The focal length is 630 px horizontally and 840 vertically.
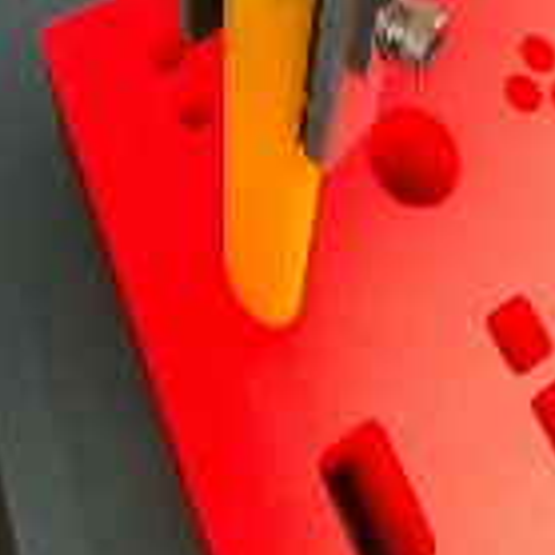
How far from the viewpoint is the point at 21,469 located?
0.782 ft

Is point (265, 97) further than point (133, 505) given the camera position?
No

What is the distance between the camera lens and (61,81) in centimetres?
24.0

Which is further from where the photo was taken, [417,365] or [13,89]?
[13,89]

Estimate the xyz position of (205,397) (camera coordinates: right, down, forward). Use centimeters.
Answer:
(-2.4, 2.9, 20.6)

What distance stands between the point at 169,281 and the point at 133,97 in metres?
0.062

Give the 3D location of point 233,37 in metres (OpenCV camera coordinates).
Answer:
(-0.010, -0.041, 0.138)

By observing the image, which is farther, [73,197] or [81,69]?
[73,197]

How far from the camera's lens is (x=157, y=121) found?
0.783ft

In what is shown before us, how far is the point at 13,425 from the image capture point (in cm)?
24.3

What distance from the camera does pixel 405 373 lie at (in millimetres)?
216

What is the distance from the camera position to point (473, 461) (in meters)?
0.209

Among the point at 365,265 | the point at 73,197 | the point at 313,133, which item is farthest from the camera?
the point at 73,197

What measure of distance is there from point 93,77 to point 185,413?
10.9 centimetres

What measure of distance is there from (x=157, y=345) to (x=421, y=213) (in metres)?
0.104

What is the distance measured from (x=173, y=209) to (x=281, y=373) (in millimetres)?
60

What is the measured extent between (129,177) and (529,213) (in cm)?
15.1

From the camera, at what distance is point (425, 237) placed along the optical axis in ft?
0.769

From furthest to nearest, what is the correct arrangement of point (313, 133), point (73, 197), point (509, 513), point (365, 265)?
1. point (73, 197)
2. point (365, 265)
3. point (509, 513)
4. point (313, 133)

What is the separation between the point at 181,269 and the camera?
0.220 m

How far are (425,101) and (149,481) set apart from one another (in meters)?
0.157

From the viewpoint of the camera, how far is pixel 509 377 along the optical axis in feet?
0.722

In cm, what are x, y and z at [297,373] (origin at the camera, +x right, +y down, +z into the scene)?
(0.6, 2.3, 21.2)
